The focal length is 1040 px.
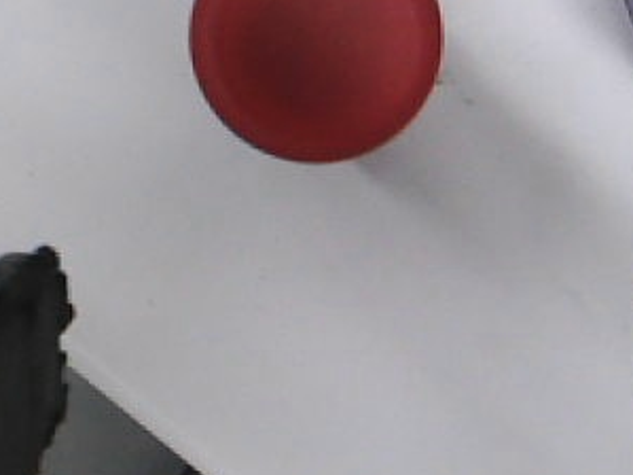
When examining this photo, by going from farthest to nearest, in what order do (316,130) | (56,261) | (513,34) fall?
(513,34) > (316,130) > (56,261)

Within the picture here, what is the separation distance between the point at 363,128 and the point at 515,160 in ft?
0.284

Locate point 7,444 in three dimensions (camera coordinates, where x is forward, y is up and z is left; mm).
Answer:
(106, -19, 30)

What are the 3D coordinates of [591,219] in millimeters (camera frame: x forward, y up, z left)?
(239, 4, -63)

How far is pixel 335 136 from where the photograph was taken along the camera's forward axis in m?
0.157

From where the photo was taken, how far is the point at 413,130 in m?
0.233

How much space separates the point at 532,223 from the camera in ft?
0.784

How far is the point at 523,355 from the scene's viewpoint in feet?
0.815

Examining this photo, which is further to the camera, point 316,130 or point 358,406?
point 358,406

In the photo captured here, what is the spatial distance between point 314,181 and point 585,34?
0.227 ft

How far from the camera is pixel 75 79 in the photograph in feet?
0.753

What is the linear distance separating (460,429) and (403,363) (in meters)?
0.021

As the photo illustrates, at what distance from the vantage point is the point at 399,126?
6.24 inches

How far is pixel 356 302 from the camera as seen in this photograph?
24.5 centimetres

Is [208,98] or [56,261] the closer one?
[56,261]

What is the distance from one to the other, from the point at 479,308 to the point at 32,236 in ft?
0.338

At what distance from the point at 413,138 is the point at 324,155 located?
78 mm

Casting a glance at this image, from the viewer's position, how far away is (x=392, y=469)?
0.842ft

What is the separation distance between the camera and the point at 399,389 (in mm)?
251

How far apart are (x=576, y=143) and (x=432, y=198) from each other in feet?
0.115

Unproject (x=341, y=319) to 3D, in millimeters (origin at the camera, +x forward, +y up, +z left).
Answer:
(246, -19, -6)

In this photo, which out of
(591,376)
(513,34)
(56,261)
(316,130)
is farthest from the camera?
(591,376)

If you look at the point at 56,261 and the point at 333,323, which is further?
the point at 333,323
